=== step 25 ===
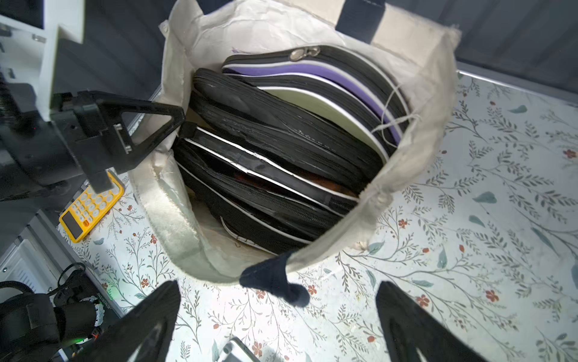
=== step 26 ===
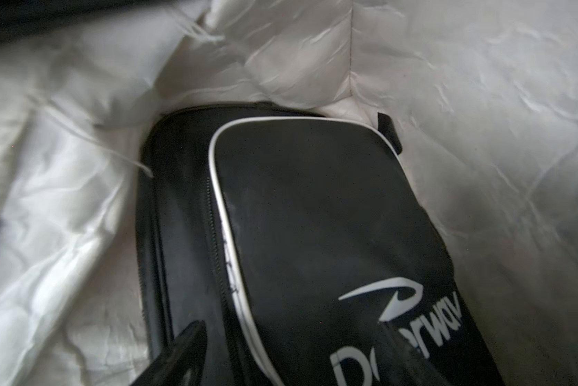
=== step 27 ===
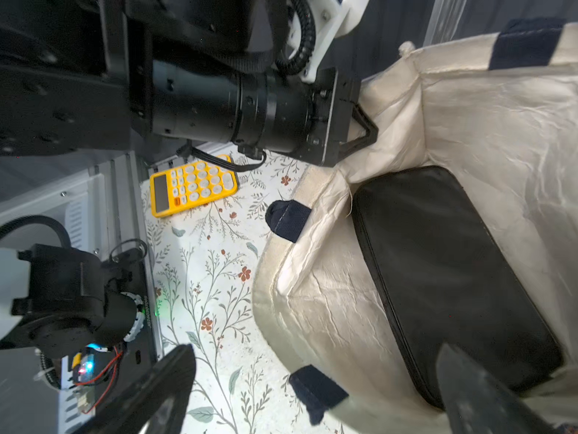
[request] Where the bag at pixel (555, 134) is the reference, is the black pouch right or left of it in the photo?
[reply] left
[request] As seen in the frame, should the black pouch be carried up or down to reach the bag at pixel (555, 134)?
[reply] up
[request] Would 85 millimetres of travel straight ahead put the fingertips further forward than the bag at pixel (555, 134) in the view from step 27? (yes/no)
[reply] no
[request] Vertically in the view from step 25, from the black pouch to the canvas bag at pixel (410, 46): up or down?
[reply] up
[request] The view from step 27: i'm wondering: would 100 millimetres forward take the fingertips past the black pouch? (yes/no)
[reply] no
